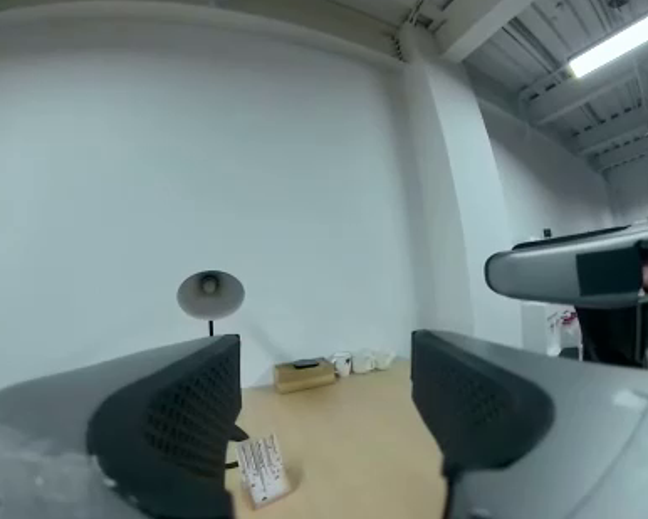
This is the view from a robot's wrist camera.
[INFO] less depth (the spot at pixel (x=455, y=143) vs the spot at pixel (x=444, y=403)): spot at pixel (x=444, y=403)
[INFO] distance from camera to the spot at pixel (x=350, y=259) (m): 1.2
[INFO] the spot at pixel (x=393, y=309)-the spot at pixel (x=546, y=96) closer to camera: spot at pixel (x=393, y=309)
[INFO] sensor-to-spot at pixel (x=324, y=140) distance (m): 1.2
